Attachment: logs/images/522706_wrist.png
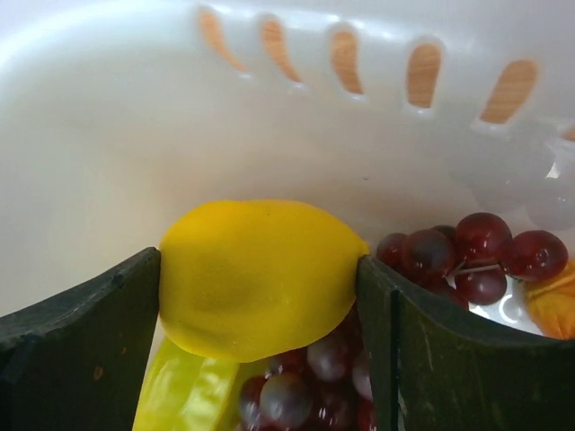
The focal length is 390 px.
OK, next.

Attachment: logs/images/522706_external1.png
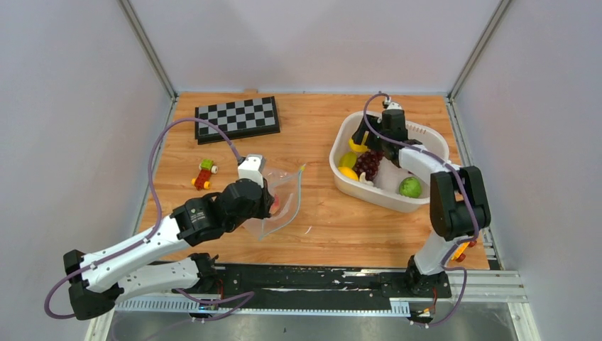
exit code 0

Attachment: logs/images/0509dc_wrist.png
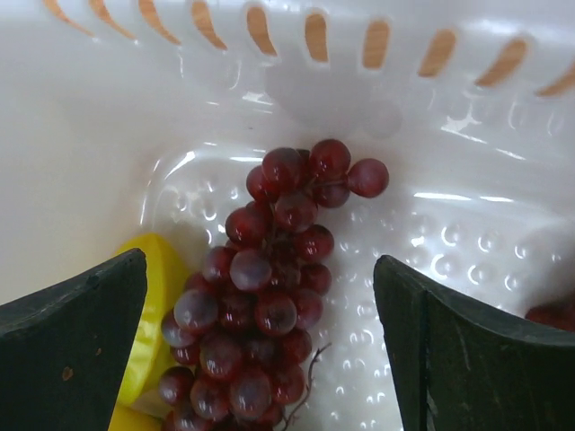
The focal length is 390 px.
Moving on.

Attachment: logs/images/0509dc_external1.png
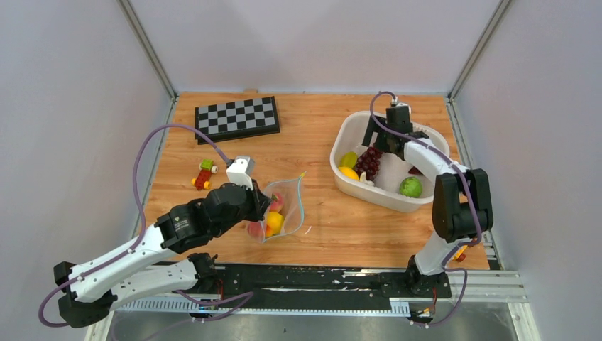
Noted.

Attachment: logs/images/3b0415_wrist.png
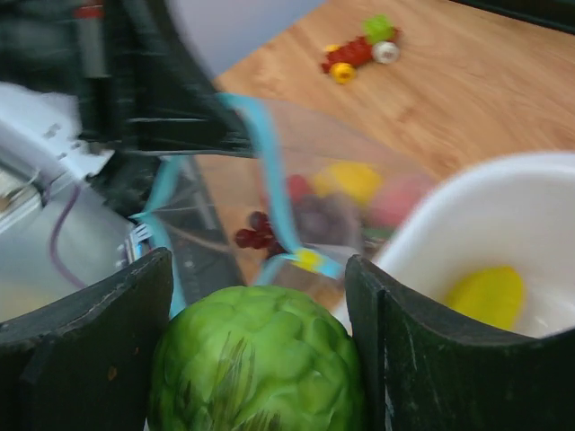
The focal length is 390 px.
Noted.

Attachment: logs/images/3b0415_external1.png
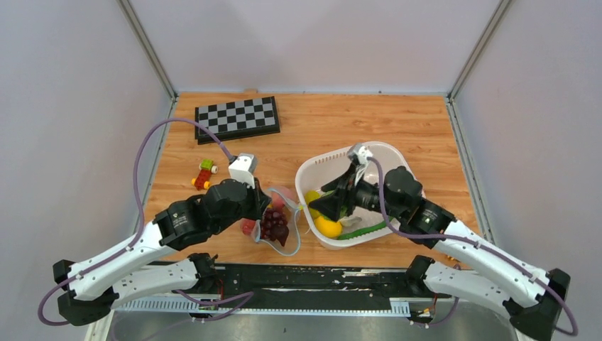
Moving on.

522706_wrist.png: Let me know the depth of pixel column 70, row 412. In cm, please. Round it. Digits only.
8
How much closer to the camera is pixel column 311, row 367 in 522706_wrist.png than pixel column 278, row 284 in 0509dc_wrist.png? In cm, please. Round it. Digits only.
4
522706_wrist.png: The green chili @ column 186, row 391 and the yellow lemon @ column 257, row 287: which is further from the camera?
green chili
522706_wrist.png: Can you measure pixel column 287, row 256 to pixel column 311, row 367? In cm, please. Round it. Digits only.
5
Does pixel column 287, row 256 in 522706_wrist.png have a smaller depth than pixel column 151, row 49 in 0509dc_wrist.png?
No.
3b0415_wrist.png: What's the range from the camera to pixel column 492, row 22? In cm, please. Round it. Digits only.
51
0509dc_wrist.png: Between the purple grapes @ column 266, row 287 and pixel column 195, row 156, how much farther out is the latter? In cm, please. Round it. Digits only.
4
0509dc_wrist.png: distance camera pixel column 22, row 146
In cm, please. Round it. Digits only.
14
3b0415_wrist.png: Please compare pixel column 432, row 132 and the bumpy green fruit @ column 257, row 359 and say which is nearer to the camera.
bumpy green fruit @ column 257, row 359
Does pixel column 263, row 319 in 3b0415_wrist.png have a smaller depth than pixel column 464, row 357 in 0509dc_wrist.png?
No.
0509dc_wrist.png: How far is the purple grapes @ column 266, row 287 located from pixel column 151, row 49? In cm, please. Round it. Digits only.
12
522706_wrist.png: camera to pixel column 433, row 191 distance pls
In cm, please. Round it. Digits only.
18
